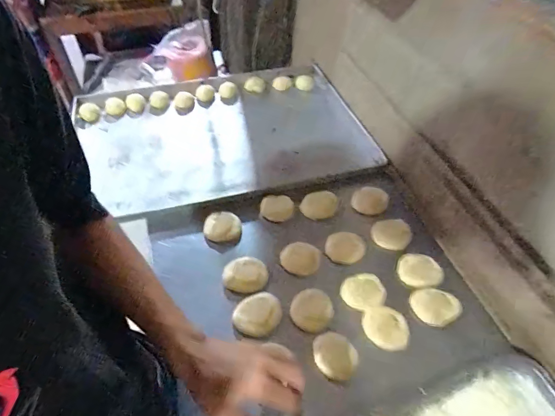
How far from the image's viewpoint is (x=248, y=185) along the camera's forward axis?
0.804m

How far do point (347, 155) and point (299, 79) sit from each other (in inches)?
12.97

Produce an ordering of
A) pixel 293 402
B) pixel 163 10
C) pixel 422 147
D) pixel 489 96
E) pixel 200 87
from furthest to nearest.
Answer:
pixel 163 10, pixel 200 87, pixel 422 147, pixel 489 96, pixel 293 402

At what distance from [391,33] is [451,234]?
0.458m

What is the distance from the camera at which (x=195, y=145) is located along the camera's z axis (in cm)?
86.6

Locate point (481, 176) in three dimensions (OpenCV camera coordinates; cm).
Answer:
(35.5, -5.5, 65.3)

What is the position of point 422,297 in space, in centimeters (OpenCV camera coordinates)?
(25.7, 16.0, 65.7)

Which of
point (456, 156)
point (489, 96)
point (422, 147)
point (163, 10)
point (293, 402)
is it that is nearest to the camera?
point (293, 402)

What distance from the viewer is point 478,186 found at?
26.14 inches

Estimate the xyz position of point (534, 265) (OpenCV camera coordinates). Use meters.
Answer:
(0.389, 0.087, 0.575)

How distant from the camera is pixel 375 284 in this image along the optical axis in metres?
0.659

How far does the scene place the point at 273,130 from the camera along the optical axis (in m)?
0.947

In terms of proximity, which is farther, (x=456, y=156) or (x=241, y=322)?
(x=456, y=156)

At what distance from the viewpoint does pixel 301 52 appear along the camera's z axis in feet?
4.031

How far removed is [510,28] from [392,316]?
1.539ft

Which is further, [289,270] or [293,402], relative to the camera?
[289,270]

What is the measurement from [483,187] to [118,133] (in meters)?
0.822

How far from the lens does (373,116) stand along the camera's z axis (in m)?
0.913

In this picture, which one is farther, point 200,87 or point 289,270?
point 200,87

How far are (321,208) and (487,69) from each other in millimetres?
372

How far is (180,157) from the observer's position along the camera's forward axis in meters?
0.842

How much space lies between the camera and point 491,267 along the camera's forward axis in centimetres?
65.7

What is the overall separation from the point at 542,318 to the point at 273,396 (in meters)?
0.448
